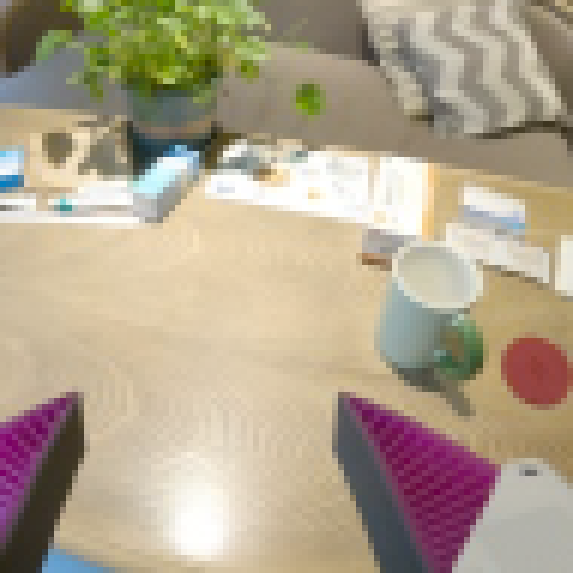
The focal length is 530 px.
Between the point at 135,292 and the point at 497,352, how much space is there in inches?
15.43

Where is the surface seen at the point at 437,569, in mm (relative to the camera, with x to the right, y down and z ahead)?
(29, 52, 83)

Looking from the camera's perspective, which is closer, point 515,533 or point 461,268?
point 515,533

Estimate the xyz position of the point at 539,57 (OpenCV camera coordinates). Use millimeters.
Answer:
(755, -615, 1287)

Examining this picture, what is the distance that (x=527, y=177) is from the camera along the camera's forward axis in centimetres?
115.6

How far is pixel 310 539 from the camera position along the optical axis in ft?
1.270

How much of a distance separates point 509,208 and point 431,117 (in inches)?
28.34

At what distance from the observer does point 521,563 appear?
0.078 meters

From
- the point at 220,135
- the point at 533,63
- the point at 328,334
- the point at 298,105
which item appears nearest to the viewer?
the point at 328,334

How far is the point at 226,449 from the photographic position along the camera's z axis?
0.437 m

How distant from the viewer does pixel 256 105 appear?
1.284 m

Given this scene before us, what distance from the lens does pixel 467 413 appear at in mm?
477

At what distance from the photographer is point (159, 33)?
1.917ft

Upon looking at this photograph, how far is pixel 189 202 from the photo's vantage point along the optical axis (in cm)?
66.4

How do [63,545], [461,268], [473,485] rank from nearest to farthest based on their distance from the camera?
[473,485]
[63,545]
[461,268]

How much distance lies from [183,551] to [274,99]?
1.169 metres

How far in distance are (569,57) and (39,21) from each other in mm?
1599

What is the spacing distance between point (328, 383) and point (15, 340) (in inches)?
12.40

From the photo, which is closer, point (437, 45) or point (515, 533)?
point (515, 533)

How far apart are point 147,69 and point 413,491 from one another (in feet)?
1.991

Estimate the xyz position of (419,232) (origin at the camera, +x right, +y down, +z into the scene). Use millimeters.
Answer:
(149, -57, 574)

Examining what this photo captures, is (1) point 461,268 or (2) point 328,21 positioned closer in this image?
(1) point 461,268

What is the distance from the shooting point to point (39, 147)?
0.664m
